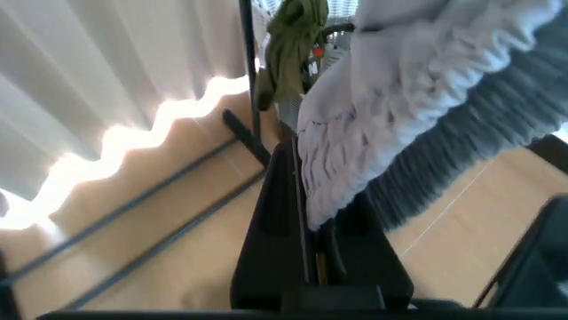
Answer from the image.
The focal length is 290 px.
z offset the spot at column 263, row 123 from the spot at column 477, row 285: 10.3 inches.
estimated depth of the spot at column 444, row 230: 31.9 inches.
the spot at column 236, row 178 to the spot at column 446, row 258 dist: 25.0 inches.
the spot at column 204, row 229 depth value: 31.7 inches.
